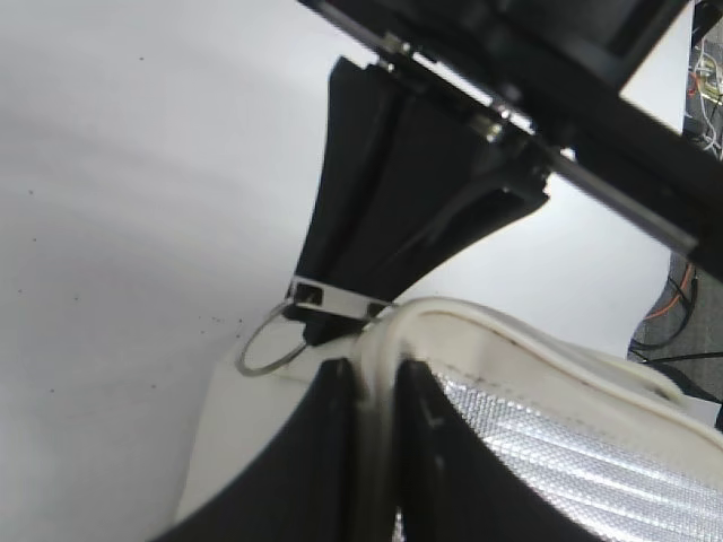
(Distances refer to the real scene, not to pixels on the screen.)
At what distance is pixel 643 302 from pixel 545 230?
0.078 m

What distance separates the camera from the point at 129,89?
252mm

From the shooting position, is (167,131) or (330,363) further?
(167,131)

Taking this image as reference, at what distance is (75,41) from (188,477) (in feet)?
0.640

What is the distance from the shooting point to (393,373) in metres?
0.110

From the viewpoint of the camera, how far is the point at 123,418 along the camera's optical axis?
229 millimetres

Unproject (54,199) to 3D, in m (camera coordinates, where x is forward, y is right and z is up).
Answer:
(0.234, -0.128, 0.022)

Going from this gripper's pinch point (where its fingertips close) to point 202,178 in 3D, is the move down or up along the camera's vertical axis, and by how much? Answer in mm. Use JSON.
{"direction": "up", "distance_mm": 69}

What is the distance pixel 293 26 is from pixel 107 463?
0.220m

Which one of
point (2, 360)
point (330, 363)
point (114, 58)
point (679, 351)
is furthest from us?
point (679, 351)

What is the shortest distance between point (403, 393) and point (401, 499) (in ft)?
0.061

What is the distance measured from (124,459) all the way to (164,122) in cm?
14.6

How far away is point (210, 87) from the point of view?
265 mm

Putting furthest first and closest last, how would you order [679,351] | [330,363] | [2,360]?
1. [679,351]
2. [2,360]
3. [330,363]

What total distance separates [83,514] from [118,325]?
73 mm

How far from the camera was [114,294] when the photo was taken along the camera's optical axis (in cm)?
23.6

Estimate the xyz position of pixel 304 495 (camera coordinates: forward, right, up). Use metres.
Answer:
(0.071, -0.007, -0.031)

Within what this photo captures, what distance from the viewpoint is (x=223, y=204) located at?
258mm

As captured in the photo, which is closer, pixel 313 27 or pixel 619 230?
pixel 313 27

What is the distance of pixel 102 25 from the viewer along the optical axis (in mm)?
253

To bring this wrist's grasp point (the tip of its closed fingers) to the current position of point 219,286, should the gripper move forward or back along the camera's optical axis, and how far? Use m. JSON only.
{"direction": "forward", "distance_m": 0.132}

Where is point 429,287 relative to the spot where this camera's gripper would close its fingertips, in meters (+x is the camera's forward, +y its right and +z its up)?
(0.170, 0.033, 0.017)

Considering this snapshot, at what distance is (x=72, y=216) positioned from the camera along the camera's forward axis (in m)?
0.236

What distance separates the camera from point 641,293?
1.105ft

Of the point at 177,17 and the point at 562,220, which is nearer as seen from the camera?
the point at 177,17

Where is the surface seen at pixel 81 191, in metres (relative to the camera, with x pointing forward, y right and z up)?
(0.238, -0.119, 0.026)

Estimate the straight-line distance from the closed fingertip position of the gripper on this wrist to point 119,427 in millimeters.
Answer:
153
